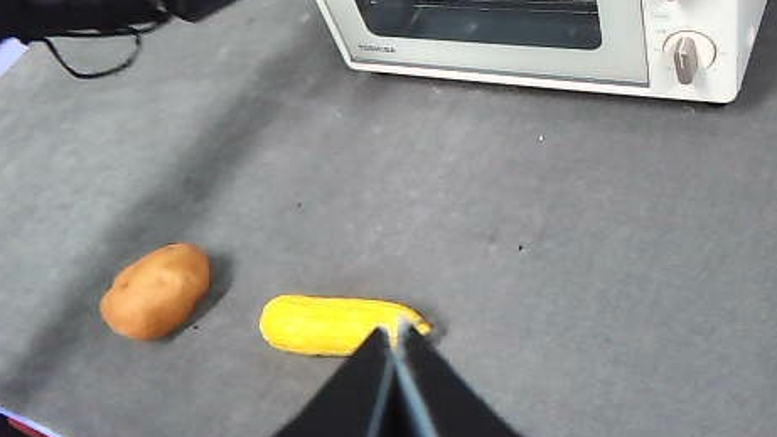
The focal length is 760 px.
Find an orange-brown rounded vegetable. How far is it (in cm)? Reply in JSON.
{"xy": [154, 294], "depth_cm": 60.8}
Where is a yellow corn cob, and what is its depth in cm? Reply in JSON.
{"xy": [314, 326], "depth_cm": 55.3}
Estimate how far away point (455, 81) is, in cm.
72.7
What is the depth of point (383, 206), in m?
0.655
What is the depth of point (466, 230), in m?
0.613
